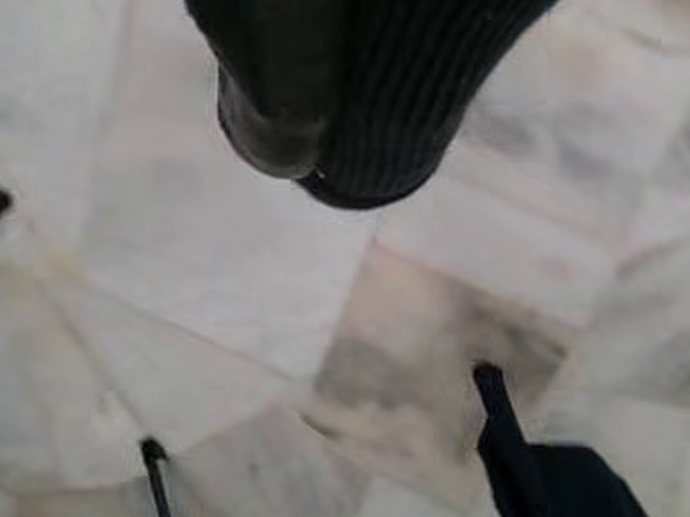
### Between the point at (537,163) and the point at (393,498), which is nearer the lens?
point at (537,163)

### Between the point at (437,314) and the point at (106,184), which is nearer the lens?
point at (106,184)

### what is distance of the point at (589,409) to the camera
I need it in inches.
39.3

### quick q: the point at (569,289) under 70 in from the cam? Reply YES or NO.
YES

